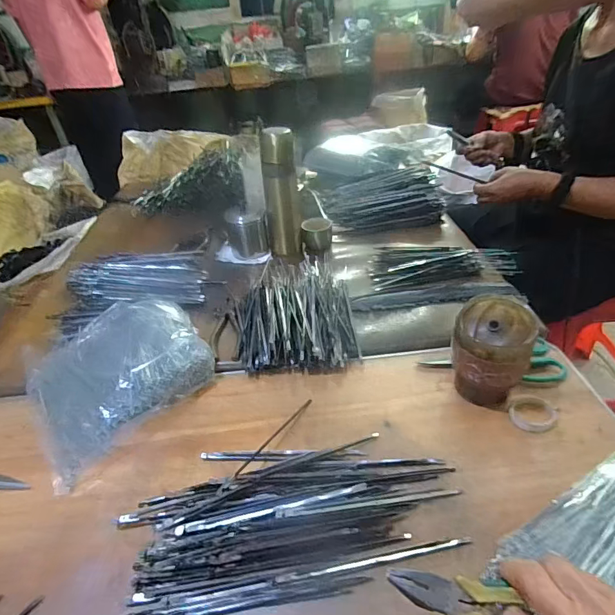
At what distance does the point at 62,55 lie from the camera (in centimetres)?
191.6

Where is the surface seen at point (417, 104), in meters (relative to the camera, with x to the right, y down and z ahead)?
(0.597, -1.102, 2.200)

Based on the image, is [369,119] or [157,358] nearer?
[157,358]

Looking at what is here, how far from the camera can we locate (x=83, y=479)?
46.3 centimetres

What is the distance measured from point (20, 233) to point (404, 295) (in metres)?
1.73

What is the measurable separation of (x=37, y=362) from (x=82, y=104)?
1945 mm

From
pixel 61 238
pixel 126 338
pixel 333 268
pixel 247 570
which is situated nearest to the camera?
pixel 247 570

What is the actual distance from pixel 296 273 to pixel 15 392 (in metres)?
0.46

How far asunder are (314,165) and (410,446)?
93.7 centimetres

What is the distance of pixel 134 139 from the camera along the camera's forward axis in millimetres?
1599

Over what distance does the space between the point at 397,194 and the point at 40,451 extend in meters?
0.80

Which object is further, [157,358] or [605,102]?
[605,102]

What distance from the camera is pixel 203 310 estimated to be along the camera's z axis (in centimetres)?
67.8

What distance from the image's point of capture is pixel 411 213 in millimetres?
875

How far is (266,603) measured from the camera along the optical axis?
0.35m

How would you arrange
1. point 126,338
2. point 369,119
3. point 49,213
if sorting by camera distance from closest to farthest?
point 126,338 < point 49,213 < point 369,119

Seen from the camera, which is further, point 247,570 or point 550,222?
point 550,222

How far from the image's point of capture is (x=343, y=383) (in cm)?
55.5

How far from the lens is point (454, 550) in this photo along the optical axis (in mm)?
374

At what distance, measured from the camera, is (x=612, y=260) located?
825 mm

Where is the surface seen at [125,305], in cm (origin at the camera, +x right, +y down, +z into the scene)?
(-28.2, -0.2, 62.6)

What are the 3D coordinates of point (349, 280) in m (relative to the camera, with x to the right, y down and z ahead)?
(0.075, -0.048, 0.719)

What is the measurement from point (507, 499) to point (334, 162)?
974 mm
